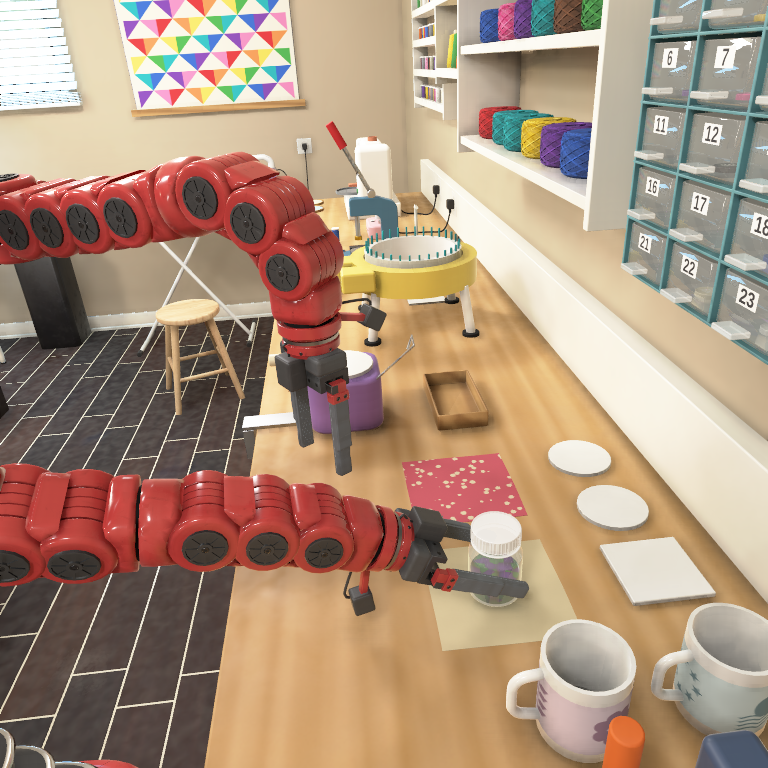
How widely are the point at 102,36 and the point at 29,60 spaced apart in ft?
1.32

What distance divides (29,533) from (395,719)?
384mm

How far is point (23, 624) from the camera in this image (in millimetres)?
1885

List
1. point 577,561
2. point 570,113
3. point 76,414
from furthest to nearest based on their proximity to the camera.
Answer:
point 76,414
point 570,113
point 577,561

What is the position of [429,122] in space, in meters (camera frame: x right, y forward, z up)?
(0.209, 2.893, 1.199)

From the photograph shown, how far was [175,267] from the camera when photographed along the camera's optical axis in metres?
3.92

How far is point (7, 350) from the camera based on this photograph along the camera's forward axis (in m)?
3.83

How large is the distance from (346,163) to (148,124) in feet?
3.71

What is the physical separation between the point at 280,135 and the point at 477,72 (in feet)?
7.76

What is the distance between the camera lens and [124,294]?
3.97 meters

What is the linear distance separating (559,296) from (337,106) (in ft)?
9.06

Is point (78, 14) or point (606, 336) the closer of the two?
point (606, 336)

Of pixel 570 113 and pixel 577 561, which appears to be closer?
pixel 577 561

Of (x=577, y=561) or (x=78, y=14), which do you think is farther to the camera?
(x=78, y=14)

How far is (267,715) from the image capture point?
2.087 feet

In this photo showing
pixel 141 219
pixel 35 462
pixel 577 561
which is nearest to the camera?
pixel 141 219

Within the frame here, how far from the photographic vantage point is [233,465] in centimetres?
258.1

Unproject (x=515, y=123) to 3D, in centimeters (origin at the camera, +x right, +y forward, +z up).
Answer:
(26.1, 125.2, 51.7)

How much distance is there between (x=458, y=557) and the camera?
0.82 metres

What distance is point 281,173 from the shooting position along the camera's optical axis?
373.6 centimetres

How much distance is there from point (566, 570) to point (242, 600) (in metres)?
0.40

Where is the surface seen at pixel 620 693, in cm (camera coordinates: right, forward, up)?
(20.1, 53.6, -26.3)

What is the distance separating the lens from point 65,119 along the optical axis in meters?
3.50
